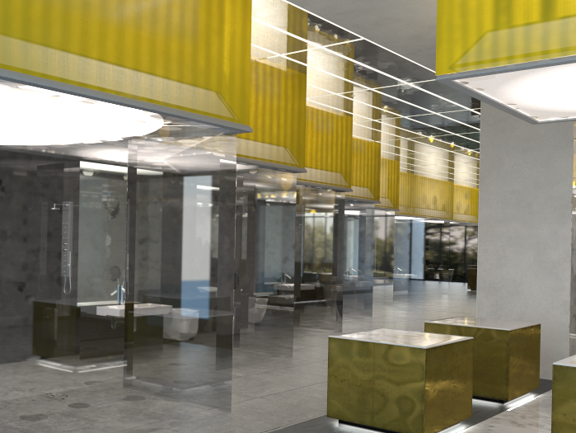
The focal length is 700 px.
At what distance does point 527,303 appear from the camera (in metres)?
14.0

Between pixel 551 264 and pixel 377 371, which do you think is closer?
pixel 377 371

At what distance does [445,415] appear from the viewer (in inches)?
358

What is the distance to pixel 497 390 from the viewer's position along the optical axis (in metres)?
11.2

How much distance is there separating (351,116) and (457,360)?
37.8ft

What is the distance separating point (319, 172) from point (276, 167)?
15.1ft

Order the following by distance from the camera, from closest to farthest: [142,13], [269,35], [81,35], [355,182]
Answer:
[81,35] < [142,13] < [269,35] < [355,182]

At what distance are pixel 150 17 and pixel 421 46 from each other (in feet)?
15.5

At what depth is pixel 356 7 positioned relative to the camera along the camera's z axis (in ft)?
30.9

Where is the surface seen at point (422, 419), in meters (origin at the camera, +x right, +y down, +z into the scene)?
(1.53, 2.38, 8.59)

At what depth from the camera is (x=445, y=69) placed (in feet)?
26.4

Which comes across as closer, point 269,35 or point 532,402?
point 532,402

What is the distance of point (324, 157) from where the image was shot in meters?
18.8

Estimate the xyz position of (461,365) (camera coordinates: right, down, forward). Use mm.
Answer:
(2179, 1929, 9550)

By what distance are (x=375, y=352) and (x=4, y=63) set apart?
550 cm

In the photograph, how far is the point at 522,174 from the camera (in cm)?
1423

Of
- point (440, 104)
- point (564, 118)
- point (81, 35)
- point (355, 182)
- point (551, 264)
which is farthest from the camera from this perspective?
point (355, 182)

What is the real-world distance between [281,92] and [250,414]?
7.07 m

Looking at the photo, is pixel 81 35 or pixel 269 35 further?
pixel 269 35

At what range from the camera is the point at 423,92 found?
17.1 metres

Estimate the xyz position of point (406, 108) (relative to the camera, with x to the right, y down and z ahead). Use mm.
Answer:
(2931, -2732, 18908)

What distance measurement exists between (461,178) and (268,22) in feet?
88.2

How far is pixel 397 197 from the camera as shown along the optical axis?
29778 millimetres
